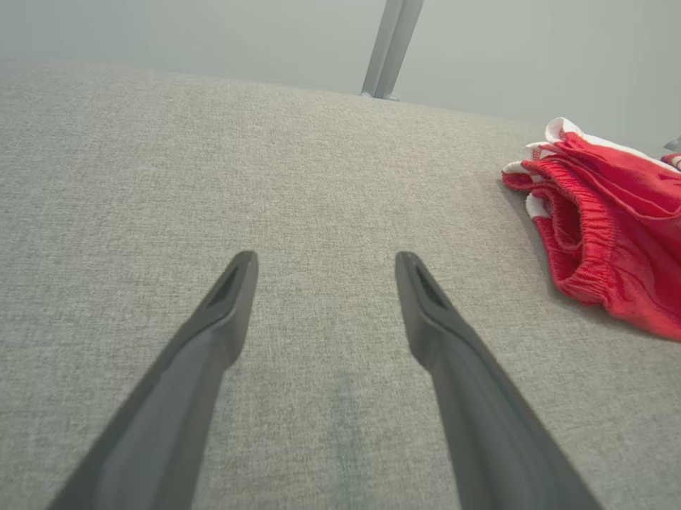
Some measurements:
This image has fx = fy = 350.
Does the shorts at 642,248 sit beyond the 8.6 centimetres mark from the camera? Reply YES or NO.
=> YES
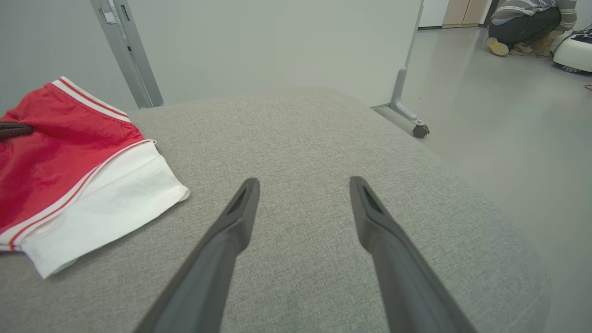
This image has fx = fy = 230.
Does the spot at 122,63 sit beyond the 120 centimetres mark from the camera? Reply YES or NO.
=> NO
